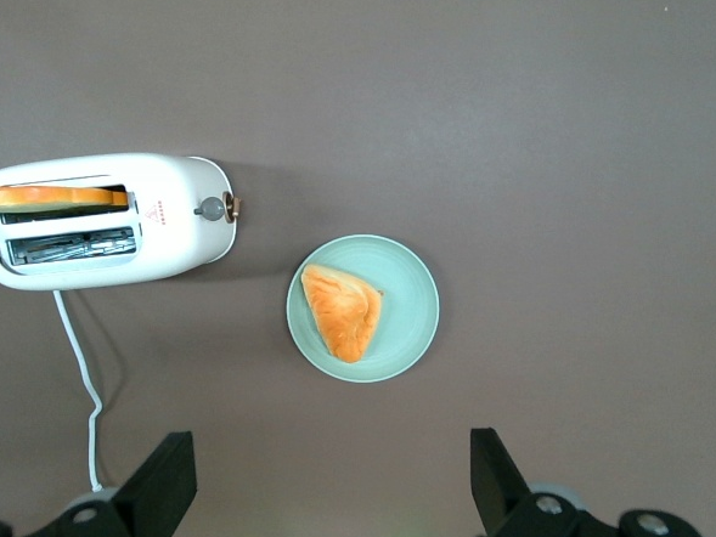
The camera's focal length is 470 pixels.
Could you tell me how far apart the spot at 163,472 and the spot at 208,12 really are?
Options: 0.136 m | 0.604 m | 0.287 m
0.604 m
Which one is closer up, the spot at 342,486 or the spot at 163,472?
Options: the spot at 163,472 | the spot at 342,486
the spot at 163,472
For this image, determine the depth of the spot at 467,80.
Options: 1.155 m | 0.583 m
0.583 m
